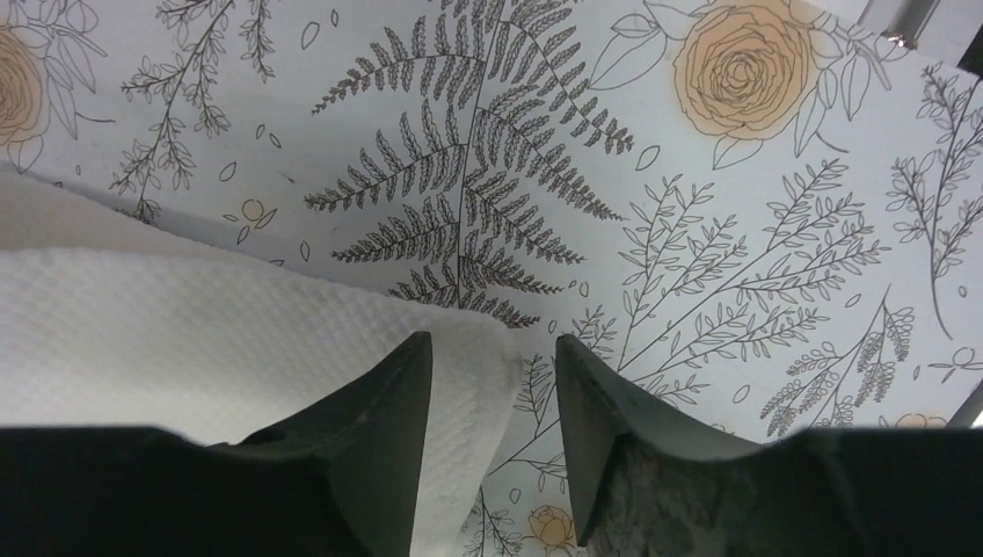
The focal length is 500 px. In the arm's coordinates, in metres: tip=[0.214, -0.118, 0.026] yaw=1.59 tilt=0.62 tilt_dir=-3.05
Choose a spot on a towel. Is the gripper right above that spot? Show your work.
Towel: at (165, 333)
Spot straight below the gripper: (497, 319)
Error right in the picture: about -0.104 m
Error up in the picture: about -0.001 m
Picture right, in the arm's axes = (cos(yaw), sin(yaw)) = (cos(1.59), sin(1.59)) = (-0.019, 1.000)
Picture up, in the arm's axes = (-sin(yaw), cos(yaw)) = (-1.000, -0.019)
Move = error right * picture right + error up * picture up = -0.104 * (-0.019, 1.000) + (-0.001) * (-1.000, -0.019) = (0.003, -0.104) m
Target = tip + move = (0.214, -0.118) + (0.003, -0.104) = (0.217, -0.222) m
Distance to move = sqrt(0.003^2 + (-0.104)^2) = 0.104 m
Lined up (within 0.02 m)? 0.104 >= 0.02, so no
